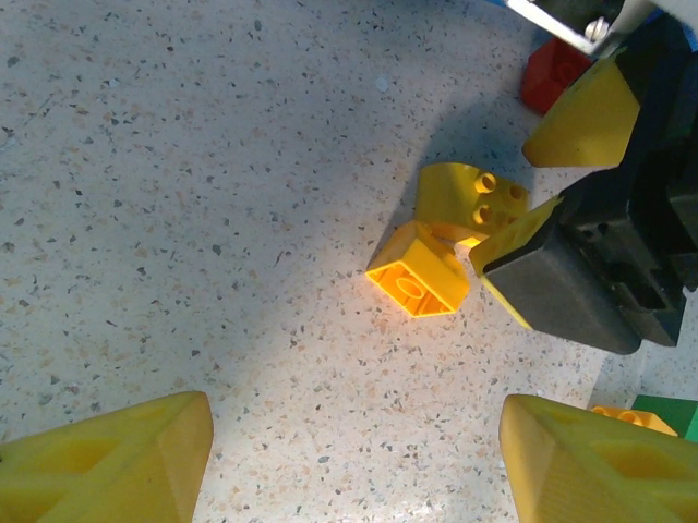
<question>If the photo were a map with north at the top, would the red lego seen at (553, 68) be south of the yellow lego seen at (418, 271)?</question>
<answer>no</answer>
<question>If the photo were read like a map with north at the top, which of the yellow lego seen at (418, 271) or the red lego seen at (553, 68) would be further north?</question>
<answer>the red lego</answer>
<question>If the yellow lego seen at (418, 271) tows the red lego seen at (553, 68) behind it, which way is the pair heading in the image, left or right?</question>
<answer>left</answer>
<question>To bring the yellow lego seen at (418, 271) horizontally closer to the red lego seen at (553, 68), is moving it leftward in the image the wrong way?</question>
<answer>yes</answer>
